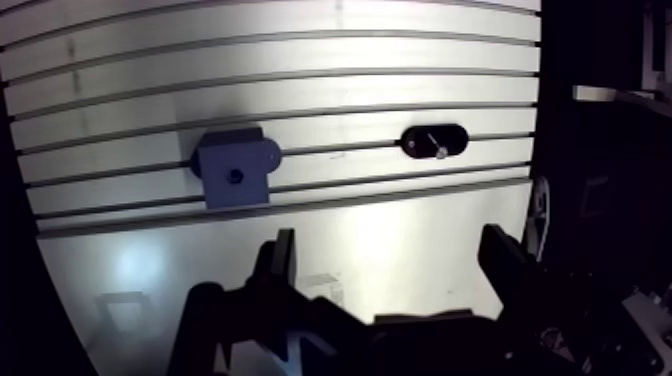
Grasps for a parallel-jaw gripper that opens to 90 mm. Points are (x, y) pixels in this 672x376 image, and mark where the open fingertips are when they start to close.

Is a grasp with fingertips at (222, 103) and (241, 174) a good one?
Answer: No

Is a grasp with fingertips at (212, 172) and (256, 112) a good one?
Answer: No

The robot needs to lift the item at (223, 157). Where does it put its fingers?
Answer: [[198, 172], [272, 162]]

